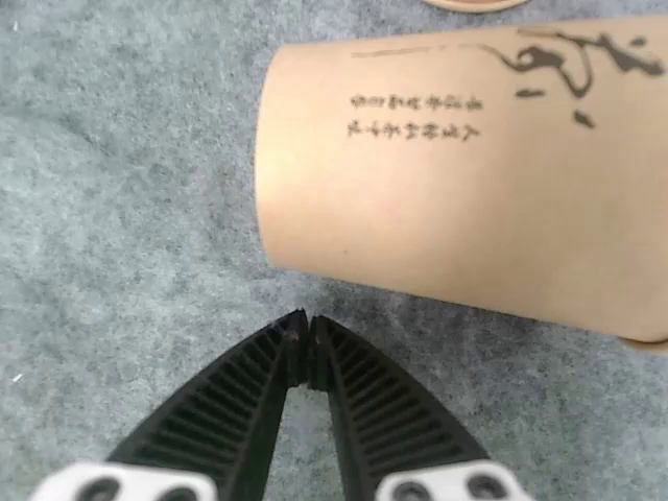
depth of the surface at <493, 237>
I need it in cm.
8.5
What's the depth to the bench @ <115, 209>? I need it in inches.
5.4
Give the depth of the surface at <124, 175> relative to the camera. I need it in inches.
5.4
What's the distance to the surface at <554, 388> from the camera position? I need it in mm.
138
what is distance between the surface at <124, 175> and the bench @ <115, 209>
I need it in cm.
1.0
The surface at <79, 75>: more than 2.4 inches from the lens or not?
Yes.
